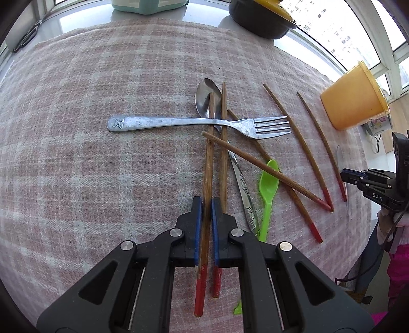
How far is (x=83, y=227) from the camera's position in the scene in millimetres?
94

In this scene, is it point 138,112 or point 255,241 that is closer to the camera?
point 255,241

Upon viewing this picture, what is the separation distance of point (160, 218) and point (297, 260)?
0.334ft

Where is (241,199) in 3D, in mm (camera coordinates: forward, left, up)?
(143, -35, -35)

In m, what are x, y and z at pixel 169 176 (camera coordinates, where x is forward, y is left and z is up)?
(0.128, 0.029, -0.012)

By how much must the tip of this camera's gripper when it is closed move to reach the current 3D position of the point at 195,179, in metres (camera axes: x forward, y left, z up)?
(0.003, 0.008, 0.020)

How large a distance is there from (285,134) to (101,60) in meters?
0.251

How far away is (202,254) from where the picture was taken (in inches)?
4.43

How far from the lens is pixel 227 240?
7.5 centimetres

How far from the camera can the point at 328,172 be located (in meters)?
0.200

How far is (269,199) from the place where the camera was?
14.5 centimetres

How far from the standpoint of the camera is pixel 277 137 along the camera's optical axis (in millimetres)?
176

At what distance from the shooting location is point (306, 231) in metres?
0.159

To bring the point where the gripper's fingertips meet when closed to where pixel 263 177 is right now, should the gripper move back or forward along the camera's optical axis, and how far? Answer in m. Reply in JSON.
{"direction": "forward", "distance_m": 0.020}

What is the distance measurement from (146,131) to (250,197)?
0.374 ft

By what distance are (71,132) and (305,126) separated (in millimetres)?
296

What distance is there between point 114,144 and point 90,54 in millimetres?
147

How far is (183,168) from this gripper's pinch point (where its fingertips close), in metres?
0.035

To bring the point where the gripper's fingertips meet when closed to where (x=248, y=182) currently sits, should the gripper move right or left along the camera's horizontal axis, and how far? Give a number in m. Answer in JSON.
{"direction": "right", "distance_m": 0.042}

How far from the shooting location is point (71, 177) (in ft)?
0.327

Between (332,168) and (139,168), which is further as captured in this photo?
(332,168)

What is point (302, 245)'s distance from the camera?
0.501ft

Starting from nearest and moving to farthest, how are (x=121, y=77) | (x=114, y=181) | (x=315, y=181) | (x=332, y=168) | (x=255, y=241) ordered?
(x=255, y=241) < (x=114, y=181) < (x=121, y=77) < (x=315, y=181) < (x=332, y=168)

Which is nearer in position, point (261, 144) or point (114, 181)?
point (114, 181)

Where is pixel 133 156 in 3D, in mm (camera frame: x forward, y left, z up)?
(122, 60, 5)

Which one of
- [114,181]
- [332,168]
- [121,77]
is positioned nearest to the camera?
[114,181]

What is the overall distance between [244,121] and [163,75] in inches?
4.01
